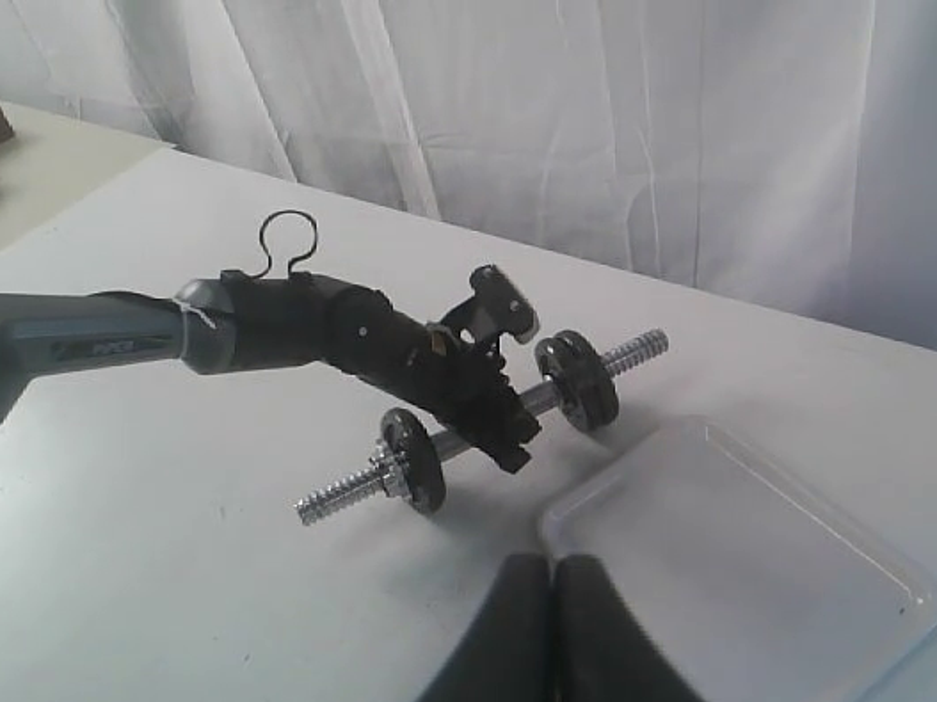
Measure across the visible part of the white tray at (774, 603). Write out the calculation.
Physical size ≈ 26.4 cm
Opposite edges: (624, 457), (868, 688)
Size in pixels = √((868 - 624)² + (688 - 457)²) = 336 px
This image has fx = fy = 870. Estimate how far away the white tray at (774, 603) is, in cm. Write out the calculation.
Depth = focal length × physical size / size in pixels = 870 × 26.4 / 336 = 68.4 cm
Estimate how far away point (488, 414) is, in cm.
69.9
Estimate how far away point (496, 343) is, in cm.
70.5
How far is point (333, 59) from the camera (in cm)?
112.2
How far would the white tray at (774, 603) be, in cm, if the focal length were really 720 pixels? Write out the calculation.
Depth = focal length × physical size / size in pixels = 720 × 26.4 / 336 = 56.6 cm
